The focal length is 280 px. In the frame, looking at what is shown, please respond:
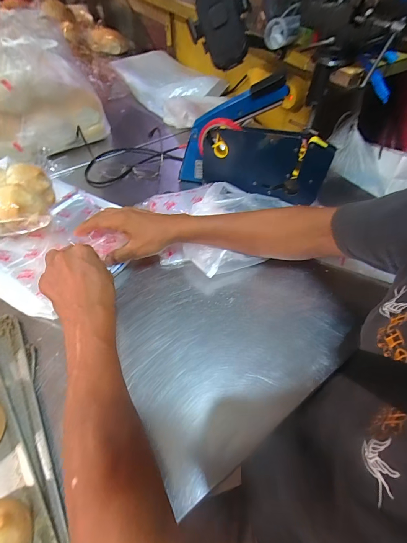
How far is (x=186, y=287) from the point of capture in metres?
0.432

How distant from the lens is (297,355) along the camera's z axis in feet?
1.206

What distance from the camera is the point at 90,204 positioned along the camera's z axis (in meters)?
0.503

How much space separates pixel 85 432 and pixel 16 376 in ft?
0.560

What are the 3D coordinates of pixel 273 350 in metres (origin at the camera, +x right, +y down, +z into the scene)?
(0.094, 0.107, 0.372)

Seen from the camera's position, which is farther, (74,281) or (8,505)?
(74,281)

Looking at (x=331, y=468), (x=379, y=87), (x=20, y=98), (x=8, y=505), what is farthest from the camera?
(x=20, y=98)

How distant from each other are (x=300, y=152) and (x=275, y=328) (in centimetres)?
27.1

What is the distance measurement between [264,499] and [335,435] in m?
0.195

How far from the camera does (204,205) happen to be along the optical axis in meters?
0.486

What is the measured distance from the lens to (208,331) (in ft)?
1.273

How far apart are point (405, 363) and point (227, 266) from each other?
0.249m

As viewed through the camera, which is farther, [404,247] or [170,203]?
[170,203]

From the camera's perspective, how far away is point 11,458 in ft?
0.937

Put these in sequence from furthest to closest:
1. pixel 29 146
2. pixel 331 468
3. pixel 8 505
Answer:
pixel 29 146, pixel 331 468, pixel 8 505

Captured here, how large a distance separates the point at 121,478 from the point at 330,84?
0.596 m

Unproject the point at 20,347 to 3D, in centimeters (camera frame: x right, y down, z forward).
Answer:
(-23.8, 9.8, 35.8)

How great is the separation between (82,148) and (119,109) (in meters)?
0.270

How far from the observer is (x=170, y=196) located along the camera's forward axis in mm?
518

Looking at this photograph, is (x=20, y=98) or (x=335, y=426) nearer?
(x=335, y=426)

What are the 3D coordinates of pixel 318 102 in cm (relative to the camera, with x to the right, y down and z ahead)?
(20.4, -29.9, 48.8)

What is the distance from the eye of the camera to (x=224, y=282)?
17.33 inches

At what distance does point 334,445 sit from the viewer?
0.981ft
